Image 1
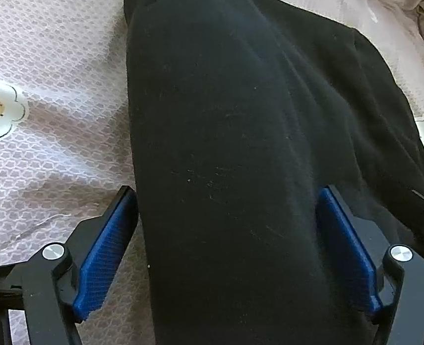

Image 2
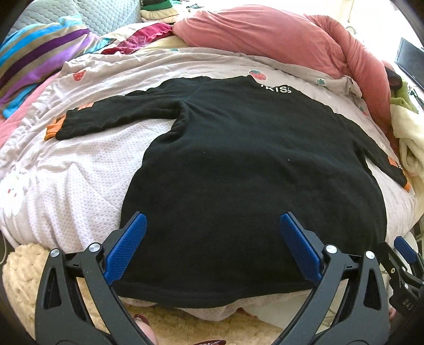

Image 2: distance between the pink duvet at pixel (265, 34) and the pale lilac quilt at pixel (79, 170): 0.658 meters
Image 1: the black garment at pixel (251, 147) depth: 0.099 meters
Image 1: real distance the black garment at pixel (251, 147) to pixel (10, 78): 0.118 meters
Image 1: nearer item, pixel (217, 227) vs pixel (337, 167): pixel (217, 227)
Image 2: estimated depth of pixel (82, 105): 0.282 meters
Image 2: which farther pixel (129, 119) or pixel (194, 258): pixel (129, 119)
